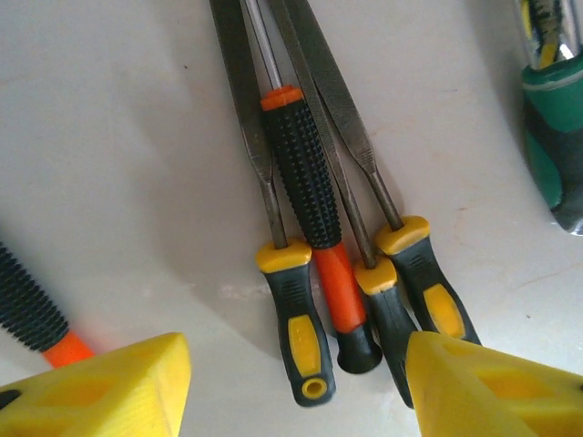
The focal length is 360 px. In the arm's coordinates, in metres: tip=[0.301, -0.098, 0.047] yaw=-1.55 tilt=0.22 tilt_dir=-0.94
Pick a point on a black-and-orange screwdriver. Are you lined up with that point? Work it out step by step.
Black-and-orange screwdriver: pixel (288, 123)
Where the gripper would land: (287, 313)
Offset right in the picture ≈ 0.002 m
Offset up in the picture ≈ 0.057 m
Picture right, in the arm's axes = (cos(yaw), sin(yaw)) = (cos(-1.55), sin(-1.55)) = (0.021, -1.000)
Picture up, in the arm's axes = (-sin(yaw), cos(yaw)) = (1.000, 0.021)
Move = offset right × picture right + offset up × picture up = 0.002 × (0.021, -1.000) + 0.057 × (1.000, 0.021) = (0.057, -0.001) m
Goal = tip + move = (0.301, -0.098) + (0.057, -0.001) = (0.358, -0.099) m
Length of the move = √(0.057² + (-0.001)²) = 0.057 m
Lined up (within 0.02 m)? 0.057 ≥ 0.02, so no
